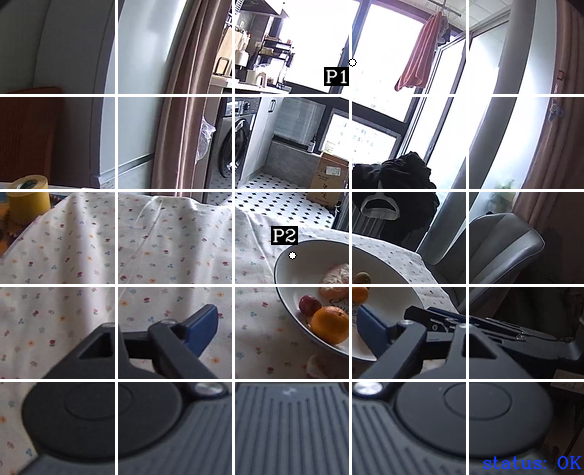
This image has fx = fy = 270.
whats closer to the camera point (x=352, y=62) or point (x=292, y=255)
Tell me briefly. Measured from the camera, the closer of point (x=352, y=62) and point (x=292, y=255) is point (x=292, y=255).
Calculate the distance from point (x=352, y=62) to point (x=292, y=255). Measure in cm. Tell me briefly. The estimated distance from point (x=292, y=255) to point (x=352, y=62) is 261.5 cm.
